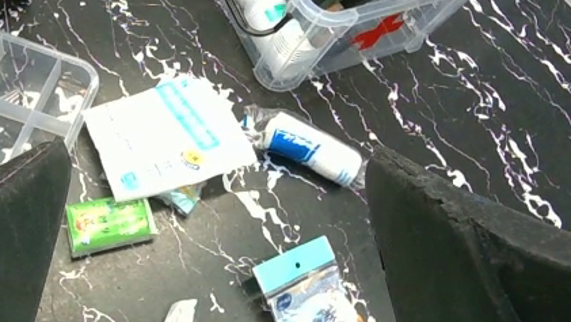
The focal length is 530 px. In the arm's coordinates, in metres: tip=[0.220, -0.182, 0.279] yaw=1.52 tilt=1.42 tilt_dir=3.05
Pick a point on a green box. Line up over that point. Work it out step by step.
Green box: pixel (105, 223)
Going straight down, the gripper lands at: (113, 306)
Error right in the image ≈ -0.014 m
Error up in the image ≈ 0.051 m
Image right, in the arm's axes = (cos(yaw), sin(yaw)) = (cos(1.52), sin(1.52)) = (0.051, 0.999)
Image up, in the arm's axes = (-sin(yaw), cos(yaw)) = (-0.999, 0.051)
Move = error right × image right + error up × image up = -0.014 × (0.051, 0.999) + 0.051 × (-0.999, 0.051) = (-0.052, -0.011) m
New position = tip + move = (0.220, -0.182) + (-0.052, -0.011) = (0.168, -0.193) m
Distance to move = √((-0.052)² + (-0.011)²) = 0.053 m
Lined up before moving (within 0.02 m)? 0.053 ≥ 0.02, so no
